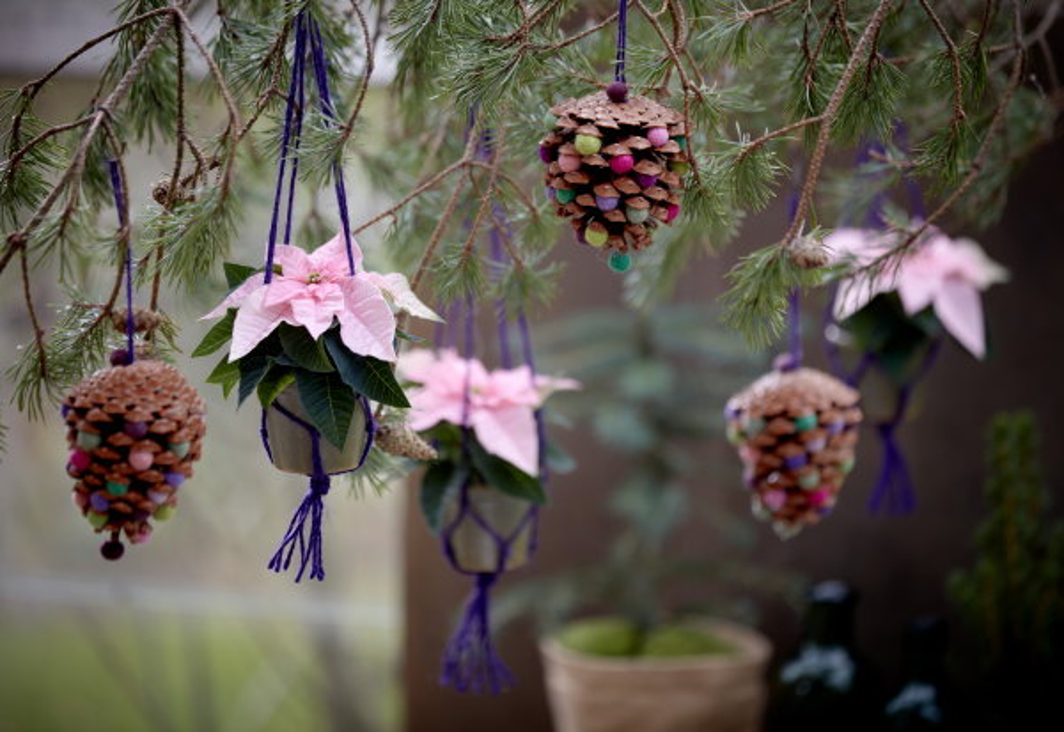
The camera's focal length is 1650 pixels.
Input: how wide would u say the hanging planter @ (311,332) is
Output: 0.135 m.
Input: how wide would u say the beaded pine cone @ (132,447) is
Output: 0.078 m.
Input: From the camera's point of view, which is nearer: the beaded pine cone @ (132,447) or the dark green bottle @ (921,681)?
Output: The beaded pine cone.
Input: So how long's the hanging planter @ (311,332)?
Output: 0.333 m.
